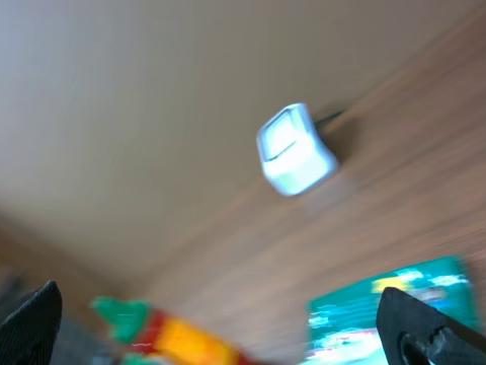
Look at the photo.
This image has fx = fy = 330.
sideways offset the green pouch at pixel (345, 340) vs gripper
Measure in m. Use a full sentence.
To be in line with the green pouch at pixel (345, 340), the fingertips should slide 0.100 m right.
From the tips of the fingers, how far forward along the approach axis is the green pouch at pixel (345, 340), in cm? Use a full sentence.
Looking down the gripper's axis, the fingertips are behind the green pouch at pixel (345, 340) by 11.4 cm.
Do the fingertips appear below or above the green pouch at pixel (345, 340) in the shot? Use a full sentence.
The fingertips appear above the green pouch at pixel (345, 340) in the shot.
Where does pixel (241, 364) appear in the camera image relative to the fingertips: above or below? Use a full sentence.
In the camera image, pixel (241, 364) is below the fingertips.
